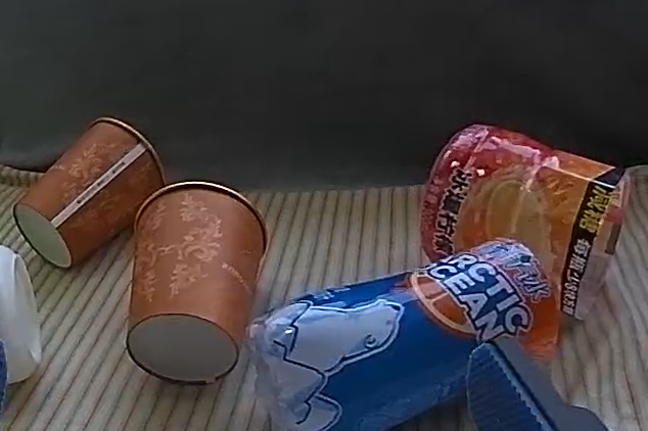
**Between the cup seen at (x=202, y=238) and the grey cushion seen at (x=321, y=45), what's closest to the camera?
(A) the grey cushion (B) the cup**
B

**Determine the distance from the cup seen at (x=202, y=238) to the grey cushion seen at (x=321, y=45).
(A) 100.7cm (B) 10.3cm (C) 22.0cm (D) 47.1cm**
C

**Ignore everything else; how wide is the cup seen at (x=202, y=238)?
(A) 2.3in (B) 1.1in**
A

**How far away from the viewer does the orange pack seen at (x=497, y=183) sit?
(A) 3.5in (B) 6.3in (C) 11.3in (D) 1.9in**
C

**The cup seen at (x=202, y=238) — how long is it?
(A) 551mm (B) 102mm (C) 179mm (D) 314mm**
B

